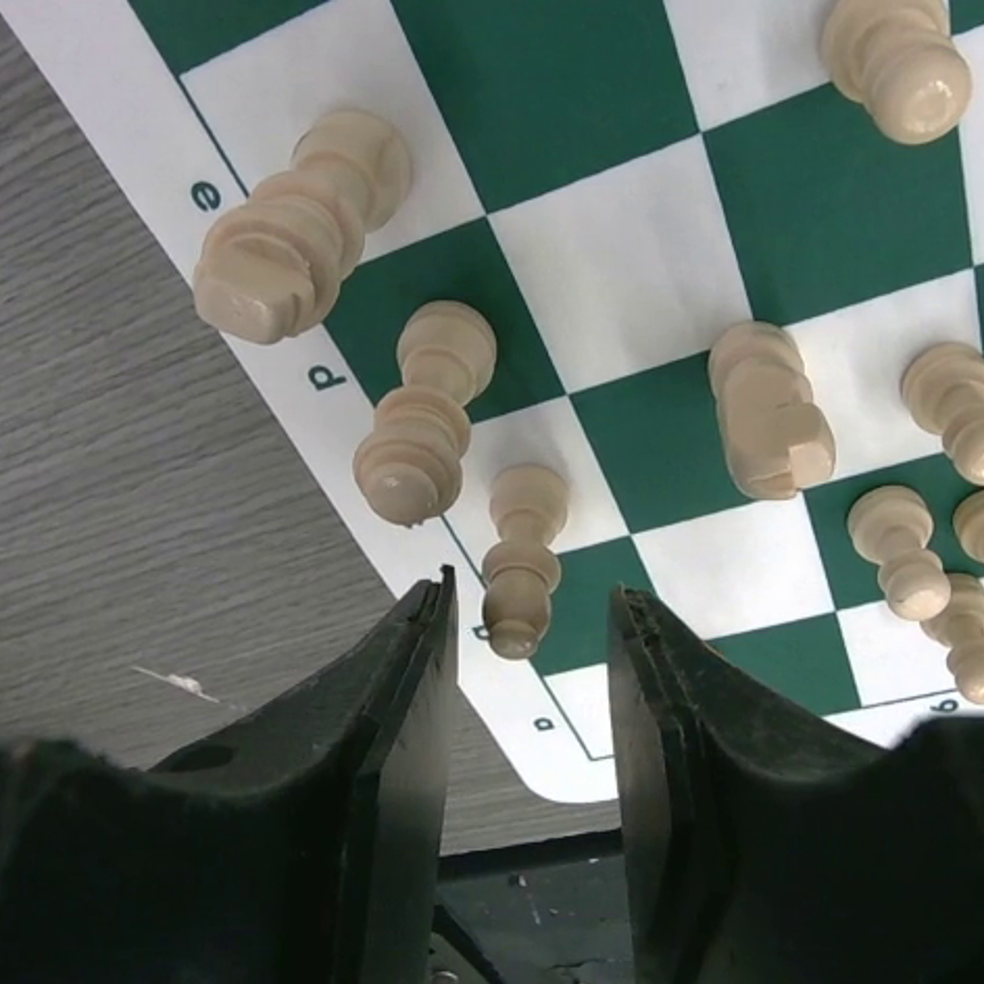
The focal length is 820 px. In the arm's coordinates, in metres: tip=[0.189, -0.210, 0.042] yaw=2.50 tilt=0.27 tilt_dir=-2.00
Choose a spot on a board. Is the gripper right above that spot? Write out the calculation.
Board: pixel (647, 176)
Going straight down, the gripper lands at: (535, 604)
Offset right in the image ≈ 0.016 m
Offset up in the image ≈ 0.068 m
Image right, in the arm's axes = (cos(yaw), sin(yaw)) = (cos(2.50), sin(2.50)) = (-0.801, 0.598)
Image up, in the arm's axes = (-sin(yaw), cos(yaw)) = (-0.598, -0.801)
Move = offset right × image right + offset up × image up = 0.016 × (-0.801, 0.598) + 0.068 × (-0.598, -0.801) = (-0.053, -0.045) m
New position = tip + move = (0.189, -0.210) + (-0.053, -0.045) = (0.136, -0.255) m
Distance to move = √((-0.053)² + (-0.045)²) = 0.070 m
Lined up (within 0.02 m)? 0.070 ≥ 0.02, so no
